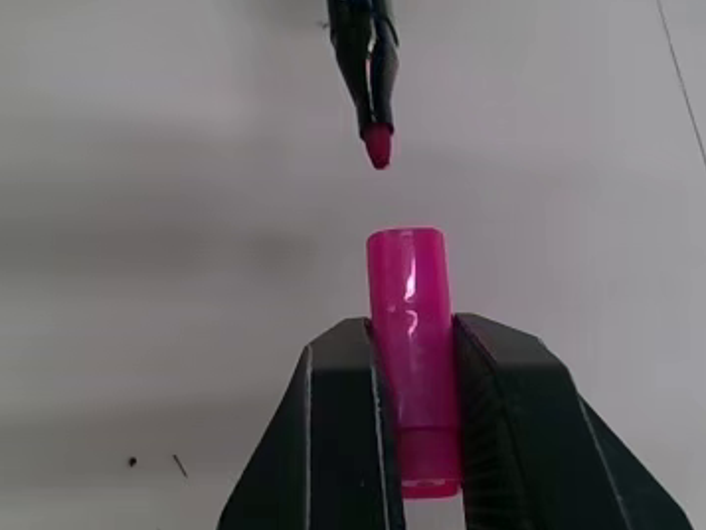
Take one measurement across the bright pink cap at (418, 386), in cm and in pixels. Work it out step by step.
Real size ≈ 3.3 cm
Edges: (404, 227), (428, 497)
Size in the image = √((428 − 404)² + (497 − 227)²) = 271 px
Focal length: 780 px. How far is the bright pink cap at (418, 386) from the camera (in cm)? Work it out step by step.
Depth = focal length × real size ÷ size in the image = 780 × 3.3 ÷ 271 = 9.5 cm
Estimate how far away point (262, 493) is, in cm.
6.7
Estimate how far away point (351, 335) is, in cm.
9.2
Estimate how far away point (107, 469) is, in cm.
14.5
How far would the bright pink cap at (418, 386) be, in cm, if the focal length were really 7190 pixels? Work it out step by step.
Depth = focal length × real size ÷ size in the image = 7190 × 3.3 ÷ 271 = 87.6 cm
